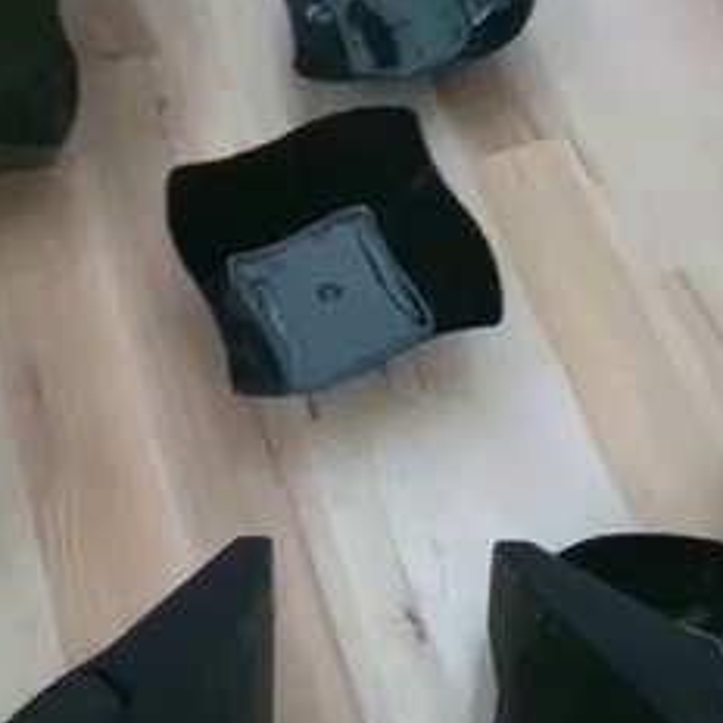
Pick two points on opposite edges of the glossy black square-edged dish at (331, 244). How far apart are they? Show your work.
True size ≈ 8.1 cm
Edges: (290, 134), (378, 367)
Size in pixels = √((378 - 290)² + (367 - 134)²) = 249 px
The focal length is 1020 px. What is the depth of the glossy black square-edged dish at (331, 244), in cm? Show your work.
Distance = focal length × true size / size in pixels = 1020 × 8.1 / 249 = 33.2 cm
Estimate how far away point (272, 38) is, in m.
0.383
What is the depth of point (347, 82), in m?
0.354
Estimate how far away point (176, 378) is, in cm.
33.1
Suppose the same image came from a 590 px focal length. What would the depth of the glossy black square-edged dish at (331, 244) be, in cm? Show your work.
Distance = focal length × true size / size in pixels = 590 × 8.1 / 249 = 19.2 cm
